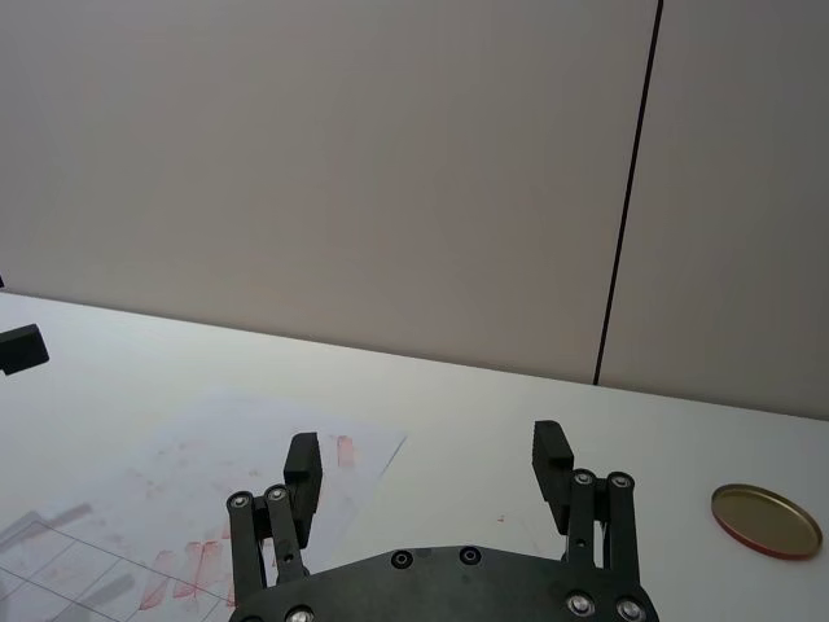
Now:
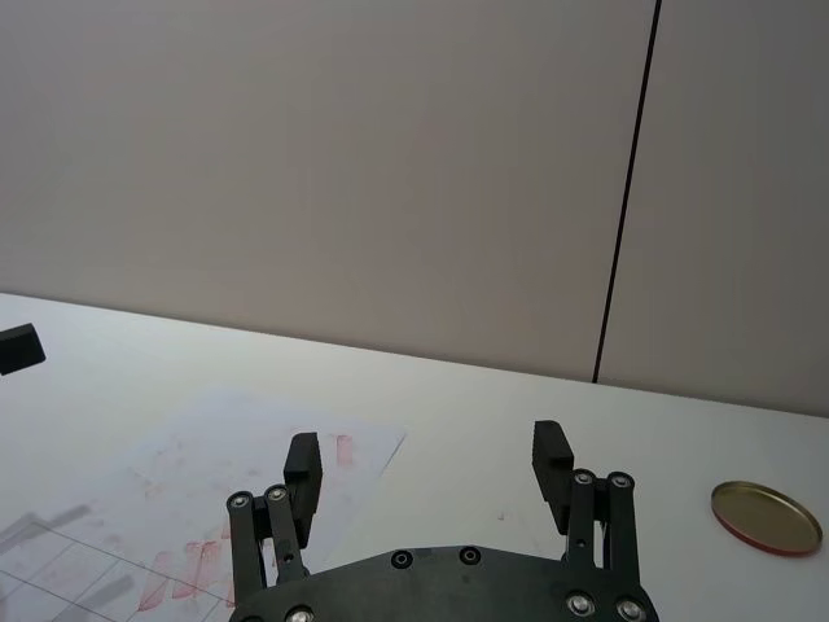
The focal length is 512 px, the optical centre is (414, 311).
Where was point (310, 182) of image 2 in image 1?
[312, 184]
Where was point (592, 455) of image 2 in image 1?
[592, 455]
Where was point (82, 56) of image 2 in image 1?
[87, 59]
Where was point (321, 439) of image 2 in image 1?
[321, 440]
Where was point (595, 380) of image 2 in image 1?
[595, 382]
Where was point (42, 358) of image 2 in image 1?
[45, 358]
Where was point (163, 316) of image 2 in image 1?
[166, 318]
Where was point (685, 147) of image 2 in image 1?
[686, 150]
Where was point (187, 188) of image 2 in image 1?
[190, 190]
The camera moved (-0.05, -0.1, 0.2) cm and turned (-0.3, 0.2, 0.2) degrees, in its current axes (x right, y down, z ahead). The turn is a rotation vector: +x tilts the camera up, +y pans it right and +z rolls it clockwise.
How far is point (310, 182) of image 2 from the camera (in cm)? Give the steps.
Same point in image 1: (312, 184)
Lens distortion: small
Corrected for the turn = (312, 184) rotated by (0.3, -0.2, -0.2) degrees = (310, 181)
Shift in y = 181 − 182 = -1 px, too small to triangulate
Estimated depth ≈ 51.6 cm
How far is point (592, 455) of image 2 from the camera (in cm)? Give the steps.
Same point in image 1: (592, 455)
Lens distortion: small
Corrected for the turn = (592, 455) rotated by (0.3, -0.2, -0.2) degrees = (590, 451)
Shift in y = 451 − 455 = -4 px, too small to triangulate
Estimated depth ≈ 41.2 cm
